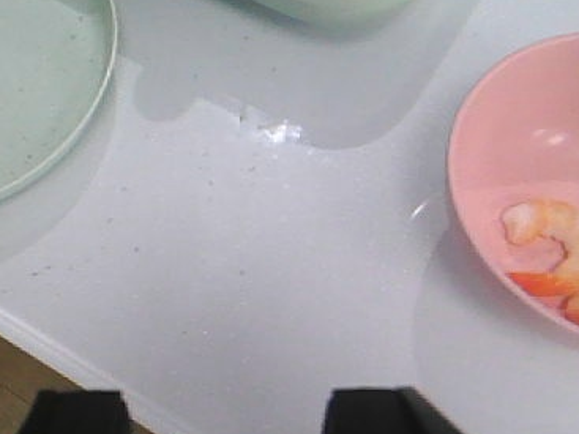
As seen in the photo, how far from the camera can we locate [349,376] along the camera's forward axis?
32.6 cm

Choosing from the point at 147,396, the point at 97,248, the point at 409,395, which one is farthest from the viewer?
the point at 97,248

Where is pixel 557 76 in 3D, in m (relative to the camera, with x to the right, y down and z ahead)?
(0.110, -0.058, 0.339)

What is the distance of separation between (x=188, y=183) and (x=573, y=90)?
0.558 ft

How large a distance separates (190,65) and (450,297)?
0.547ft

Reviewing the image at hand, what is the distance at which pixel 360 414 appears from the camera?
0.342 feet

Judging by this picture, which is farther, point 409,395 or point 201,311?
point 201,311

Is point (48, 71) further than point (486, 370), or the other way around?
point (48, 71)

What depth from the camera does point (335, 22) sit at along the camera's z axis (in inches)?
14.24

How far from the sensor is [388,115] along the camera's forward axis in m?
0.381

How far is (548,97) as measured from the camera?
345mm

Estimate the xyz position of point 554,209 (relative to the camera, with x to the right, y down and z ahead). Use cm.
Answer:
(11.2, -0.3, 34.7)

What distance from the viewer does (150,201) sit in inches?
13.89

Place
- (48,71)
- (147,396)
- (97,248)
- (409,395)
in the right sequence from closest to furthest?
(409,395)
(147,396)
(97,248)
(48,71)

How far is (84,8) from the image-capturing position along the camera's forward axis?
389 mm

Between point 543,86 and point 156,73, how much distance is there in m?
0.176

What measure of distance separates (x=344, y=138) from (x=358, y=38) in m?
0.057

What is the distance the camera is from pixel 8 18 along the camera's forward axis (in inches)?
15.21

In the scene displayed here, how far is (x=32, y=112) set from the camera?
363mm

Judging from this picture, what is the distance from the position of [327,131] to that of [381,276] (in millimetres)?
76

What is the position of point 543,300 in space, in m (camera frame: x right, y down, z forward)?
(0.103, 0.035, 0.332)

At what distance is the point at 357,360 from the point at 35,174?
0.162 metres

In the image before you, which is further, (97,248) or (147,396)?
(97,248)
